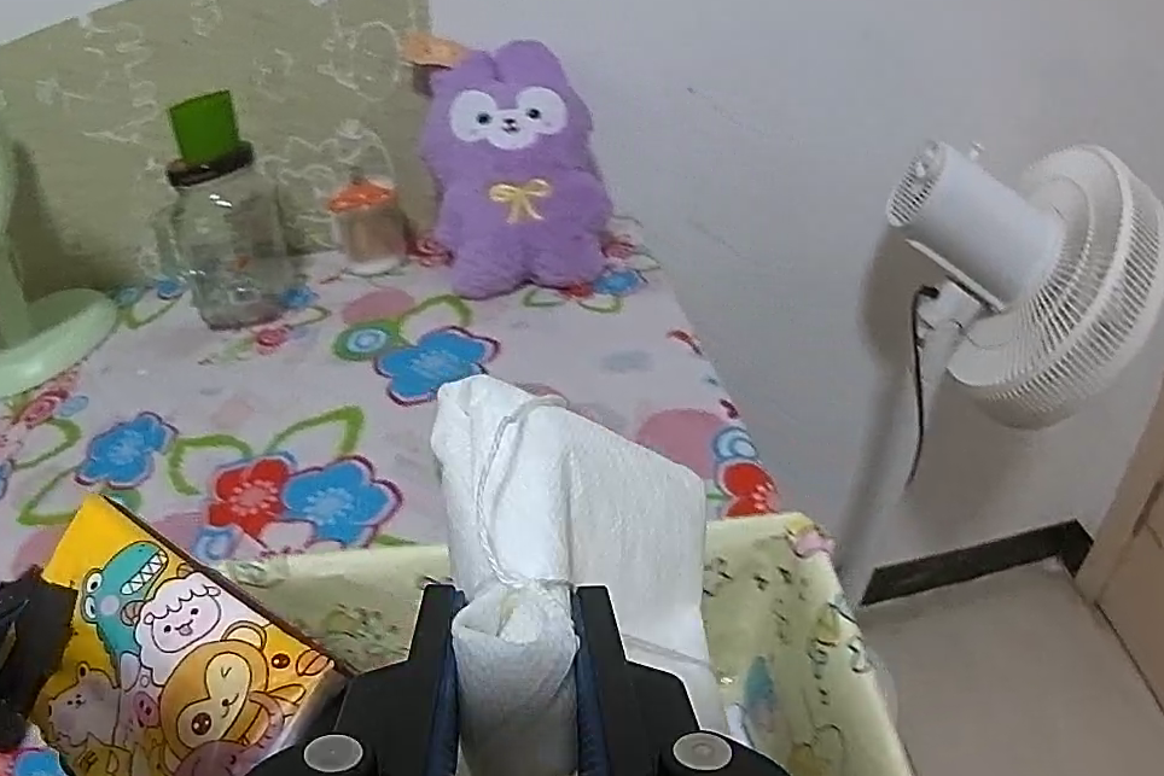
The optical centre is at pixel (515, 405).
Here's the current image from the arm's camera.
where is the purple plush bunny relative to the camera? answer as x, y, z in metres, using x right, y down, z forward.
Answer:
[-0.003, -0.225, 0.547]
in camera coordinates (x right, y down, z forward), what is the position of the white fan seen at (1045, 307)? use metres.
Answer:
[0.466, -0.102, 0.524]
